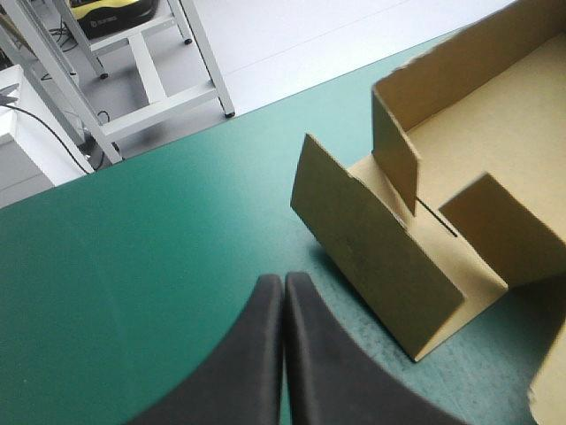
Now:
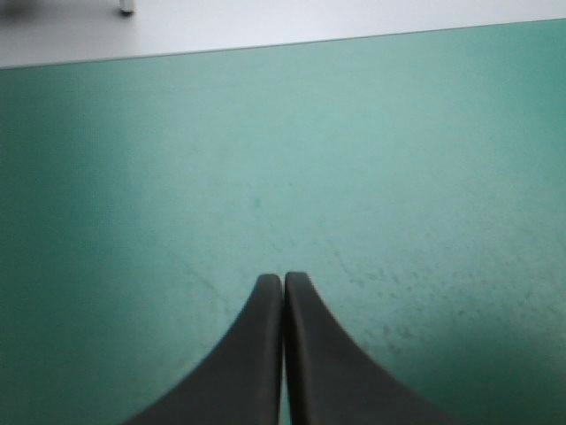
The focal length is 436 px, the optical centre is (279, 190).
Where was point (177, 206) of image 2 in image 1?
[279, 191]
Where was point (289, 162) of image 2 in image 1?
[350, 147]
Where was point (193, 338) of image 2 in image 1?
[303, 258]
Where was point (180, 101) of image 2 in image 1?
[270, 132]
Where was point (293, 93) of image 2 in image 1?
[346, 106]
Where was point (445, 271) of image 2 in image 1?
hidden
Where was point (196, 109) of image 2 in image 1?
[281, 134]
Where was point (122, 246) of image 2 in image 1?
[250, 219]
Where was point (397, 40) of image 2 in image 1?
[421, 48]
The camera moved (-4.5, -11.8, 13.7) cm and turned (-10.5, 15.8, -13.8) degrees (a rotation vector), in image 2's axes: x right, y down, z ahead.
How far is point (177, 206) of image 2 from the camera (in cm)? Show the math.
Match in image 1: (279, 191)
Lens distortion: small
Without the rotation = (279, 191) rotated by (10.5, -15.8, 13.8) degrees = (165, 94)
Parallax in y = 94 − 206 = -112 px
Pixels from centre = 94 − 190 = -96 px
Depth = (focal length × move down − pixels from centre × move ahead) / parallax = (436 × (-11.8) − (-96) × 13.7) / (-112) = (-5144.8 − (-1315.2)) / (-112) = -3829.6 / (-112) = 34.2 cm
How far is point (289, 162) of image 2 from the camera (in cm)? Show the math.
Match in image 1: (350, 147)
Lens distortion: small
Without the rotation = (350, 147) rotated by (10.5, -15.8, 13.8) degrees = (248, 69)
Parallax in y = 69 − 162 = -93 px
Pixels from centre = 69 − 190 = -121 px
Depth = (focal length × move down − pixels from centre × move ahead) / parallax = (436 × (-11.8) − (-121) × 13.7) / (-93) = (-5144.8 − (-1657.7)) / (-93) = -3487.1 / (-93) = 37.5 cm
